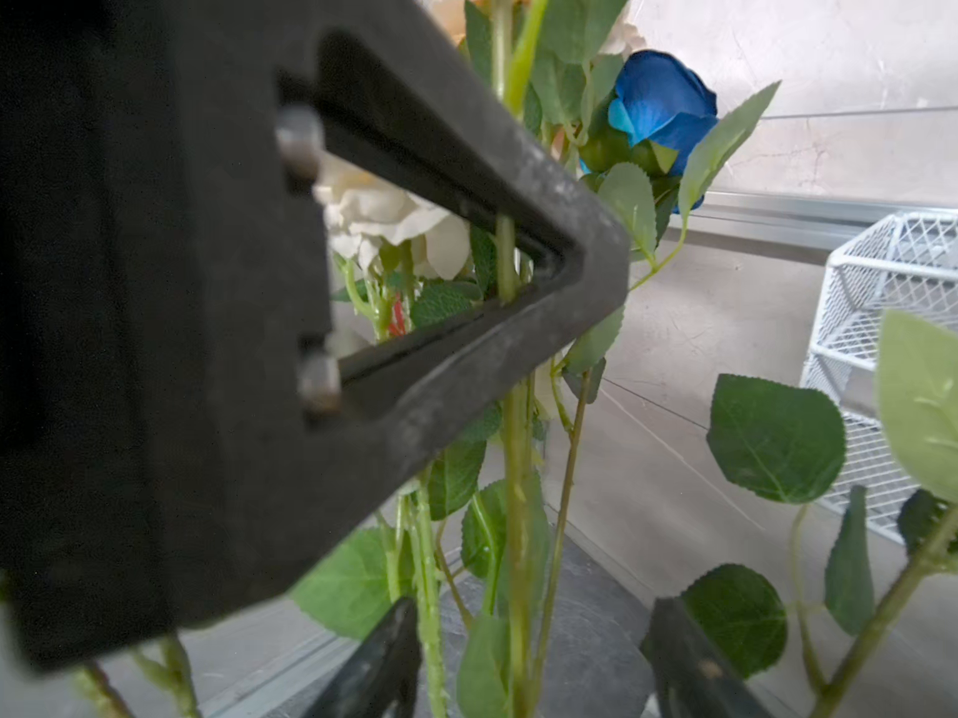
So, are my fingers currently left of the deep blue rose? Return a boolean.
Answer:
true
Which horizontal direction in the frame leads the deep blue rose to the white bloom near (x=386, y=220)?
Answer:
left
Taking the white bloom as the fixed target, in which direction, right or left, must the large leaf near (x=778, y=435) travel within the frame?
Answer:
left
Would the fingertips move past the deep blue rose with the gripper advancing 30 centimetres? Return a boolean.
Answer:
true
